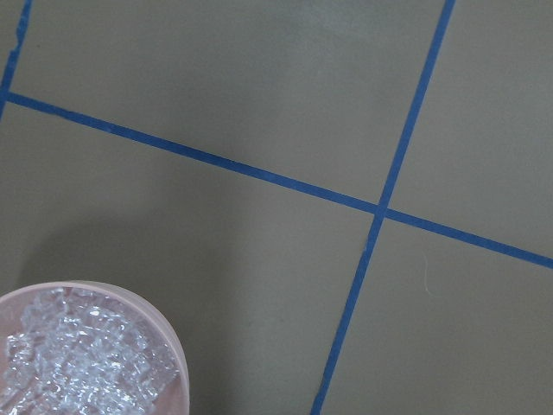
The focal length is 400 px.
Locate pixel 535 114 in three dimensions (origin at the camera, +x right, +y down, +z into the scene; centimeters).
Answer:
(26.5, -9.4, 41.0)

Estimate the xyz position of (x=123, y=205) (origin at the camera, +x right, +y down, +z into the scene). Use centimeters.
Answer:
(-15.8, -0.1, 40.9)

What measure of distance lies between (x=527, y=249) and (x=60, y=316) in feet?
1.522

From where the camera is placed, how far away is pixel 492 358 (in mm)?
422

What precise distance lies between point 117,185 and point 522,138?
41.8 centimetres

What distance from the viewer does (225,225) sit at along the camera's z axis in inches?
16.19

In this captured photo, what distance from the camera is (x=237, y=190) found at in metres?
0.410

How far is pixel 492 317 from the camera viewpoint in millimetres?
420

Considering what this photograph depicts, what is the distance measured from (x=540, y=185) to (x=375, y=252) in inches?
7.28

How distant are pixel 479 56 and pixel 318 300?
0.983ft

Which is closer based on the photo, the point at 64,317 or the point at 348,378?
the point at 64,317

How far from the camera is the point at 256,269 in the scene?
1.357 ft

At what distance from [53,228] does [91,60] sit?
6.91 inches

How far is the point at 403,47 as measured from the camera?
0.405m

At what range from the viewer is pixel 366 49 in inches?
15.92

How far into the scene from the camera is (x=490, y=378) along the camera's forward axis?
423mm

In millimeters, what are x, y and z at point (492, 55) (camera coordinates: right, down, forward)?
(220, -154, 407)

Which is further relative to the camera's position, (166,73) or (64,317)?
(166,73)

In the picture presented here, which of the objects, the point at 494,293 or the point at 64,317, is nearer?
the point at 64,317

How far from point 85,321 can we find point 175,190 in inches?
5.78

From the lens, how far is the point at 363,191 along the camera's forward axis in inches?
16.19
